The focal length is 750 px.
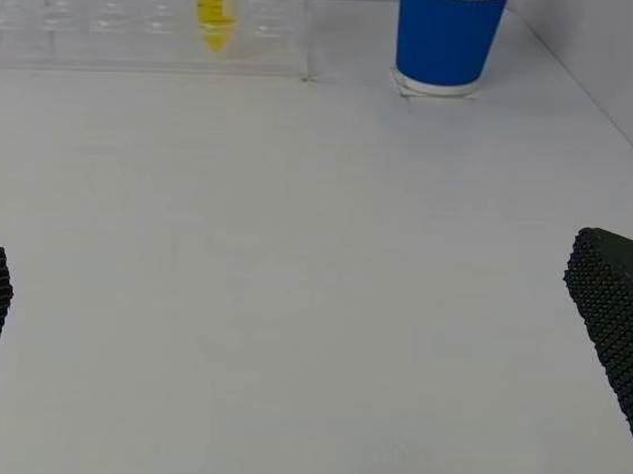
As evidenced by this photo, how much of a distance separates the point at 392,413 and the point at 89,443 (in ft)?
0.370

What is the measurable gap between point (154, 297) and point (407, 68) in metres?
0.275

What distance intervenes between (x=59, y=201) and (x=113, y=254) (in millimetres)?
56

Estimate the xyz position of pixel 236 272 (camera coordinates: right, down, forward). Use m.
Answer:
(-0.038, 0.017, 0.342)

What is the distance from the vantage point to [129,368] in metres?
0.285

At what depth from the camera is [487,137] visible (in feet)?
1.568

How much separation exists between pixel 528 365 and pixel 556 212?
12.7 centimetres

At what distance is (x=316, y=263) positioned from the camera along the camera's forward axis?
0.354 m

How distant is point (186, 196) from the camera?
0.391 m

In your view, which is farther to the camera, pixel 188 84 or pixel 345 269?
pixel 188 84

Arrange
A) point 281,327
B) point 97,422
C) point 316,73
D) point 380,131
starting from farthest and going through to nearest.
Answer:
point 316,73, point 380,131, point 281,327, point 97,422

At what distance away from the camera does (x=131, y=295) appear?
1.052 ft

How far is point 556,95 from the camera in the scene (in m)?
0.544

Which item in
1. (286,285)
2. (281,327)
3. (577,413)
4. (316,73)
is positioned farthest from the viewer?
(316,73)

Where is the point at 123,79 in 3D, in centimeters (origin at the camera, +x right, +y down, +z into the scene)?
(-13.2, -10.7, 50.2)

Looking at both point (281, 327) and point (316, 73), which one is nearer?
point (281, 327)

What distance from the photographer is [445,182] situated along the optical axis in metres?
0.428

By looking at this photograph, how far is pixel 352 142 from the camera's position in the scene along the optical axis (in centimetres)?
45.7

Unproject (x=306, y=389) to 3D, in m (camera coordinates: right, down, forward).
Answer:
(-0.005, 0.059, 0.287)

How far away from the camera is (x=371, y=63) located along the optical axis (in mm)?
559

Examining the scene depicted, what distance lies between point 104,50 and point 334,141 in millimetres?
186

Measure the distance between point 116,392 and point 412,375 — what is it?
0.117m

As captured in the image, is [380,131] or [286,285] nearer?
[286,285]
